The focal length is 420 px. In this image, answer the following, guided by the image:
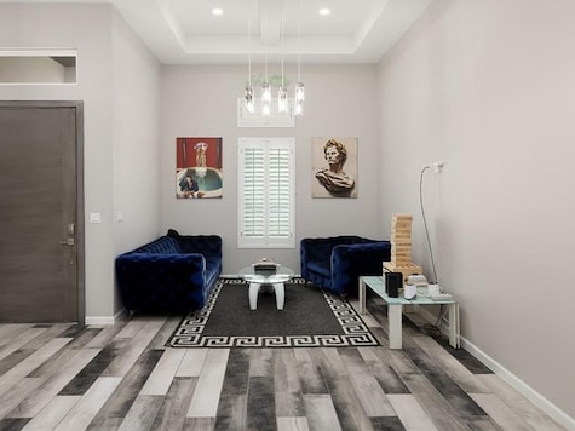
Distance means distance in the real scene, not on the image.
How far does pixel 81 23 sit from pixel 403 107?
3.99m

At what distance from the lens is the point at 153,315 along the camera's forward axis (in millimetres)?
4864

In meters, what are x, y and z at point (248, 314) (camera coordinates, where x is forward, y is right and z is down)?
(4.92, -0.46, 1.14)

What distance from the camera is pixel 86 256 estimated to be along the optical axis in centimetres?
440

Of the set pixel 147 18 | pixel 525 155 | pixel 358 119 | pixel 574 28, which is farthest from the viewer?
pixel 358 119

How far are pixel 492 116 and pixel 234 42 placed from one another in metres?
4.03

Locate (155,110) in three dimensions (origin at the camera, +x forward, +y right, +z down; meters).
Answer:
(6.30, -2.03, -1.61)

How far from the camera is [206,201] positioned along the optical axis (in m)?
6.77

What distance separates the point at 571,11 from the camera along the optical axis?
8.30 feet

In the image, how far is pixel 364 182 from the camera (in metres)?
6.94

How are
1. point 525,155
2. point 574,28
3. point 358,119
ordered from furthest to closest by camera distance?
point 358,119, point 525,155, point 574,28

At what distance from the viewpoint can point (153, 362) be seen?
3516 millimetres

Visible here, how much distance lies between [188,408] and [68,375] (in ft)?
3.77

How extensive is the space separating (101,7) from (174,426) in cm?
412

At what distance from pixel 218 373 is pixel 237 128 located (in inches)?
171

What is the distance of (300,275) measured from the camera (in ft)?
22.3

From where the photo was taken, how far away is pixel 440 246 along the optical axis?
4.47m

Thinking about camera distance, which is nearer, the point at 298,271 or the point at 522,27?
the point at 522,27

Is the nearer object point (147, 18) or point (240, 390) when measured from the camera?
point (240, 390)

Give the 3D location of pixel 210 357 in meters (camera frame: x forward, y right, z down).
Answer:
(3.63, -0.67, 1.22)

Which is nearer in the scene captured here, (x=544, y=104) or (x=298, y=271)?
(x=544, y=104)

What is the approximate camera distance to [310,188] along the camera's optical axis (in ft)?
22.6

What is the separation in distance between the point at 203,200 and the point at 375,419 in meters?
4.75
